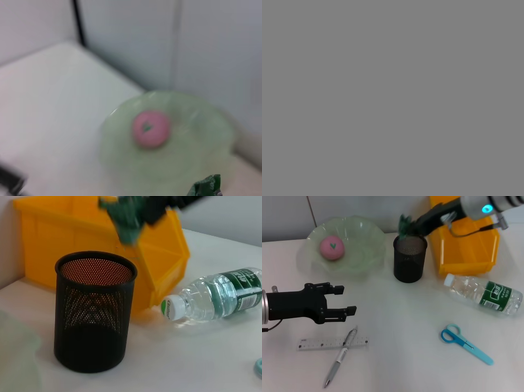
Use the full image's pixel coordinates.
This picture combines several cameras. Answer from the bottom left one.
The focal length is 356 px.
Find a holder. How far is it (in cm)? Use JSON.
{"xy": [95, 310], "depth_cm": 34.3}
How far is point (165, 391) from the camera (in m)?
0.36
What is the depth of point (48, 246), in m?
0.48
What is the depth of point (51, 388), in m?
0.35
